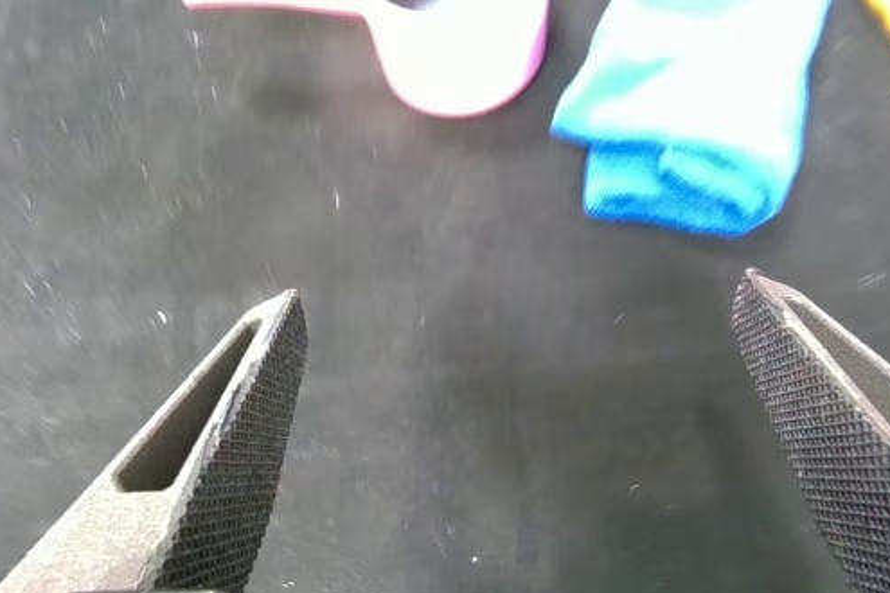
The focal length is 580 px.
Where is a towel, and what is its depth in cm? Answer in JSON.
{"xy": [691, 117], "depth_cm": 22.2}
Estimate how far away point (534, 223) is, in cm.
25.5
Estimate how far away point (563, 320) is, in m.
0.238
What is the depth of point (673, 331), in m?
0.232
